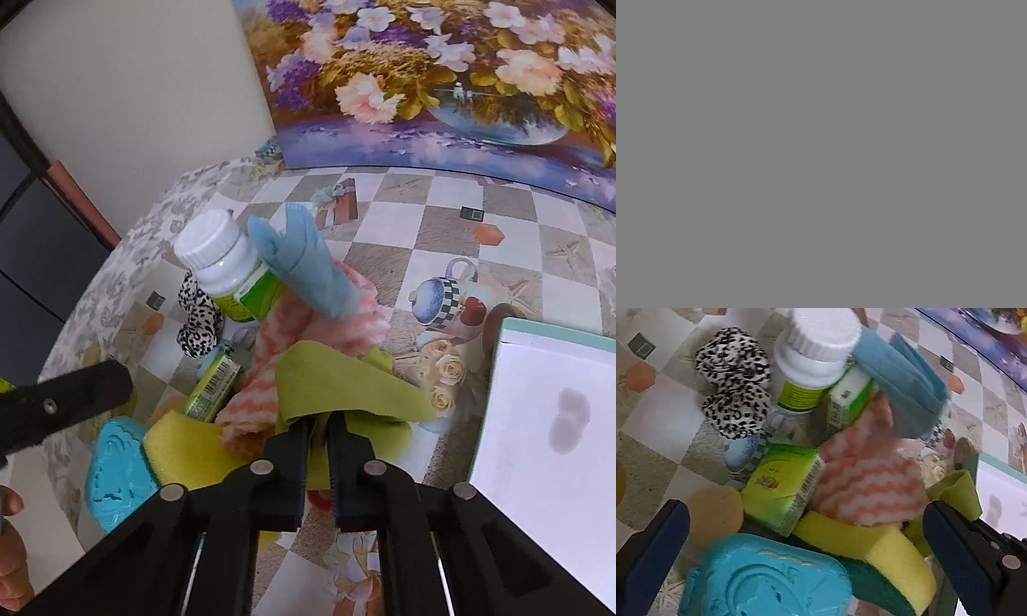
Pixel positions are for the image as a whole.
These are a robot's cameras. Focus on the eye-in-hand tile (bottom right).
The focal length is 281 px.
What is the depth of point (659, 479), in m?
0.205
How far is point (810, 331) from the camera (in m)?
0.173
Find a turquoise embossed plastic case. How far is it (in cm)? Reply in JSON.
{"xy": [767, 609], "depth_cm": 11.4}
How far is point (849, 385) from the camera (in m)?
0.216
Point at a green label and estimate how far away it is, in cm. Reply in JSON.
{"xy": [801, 396], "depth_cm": 22.4}
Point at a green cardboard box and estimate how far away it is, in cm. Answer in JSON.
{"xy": [783, 485], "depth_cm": 19.2}
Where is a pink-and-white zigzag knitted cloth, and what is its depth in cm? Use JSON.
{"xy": [867, 483], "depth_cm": 19.9}
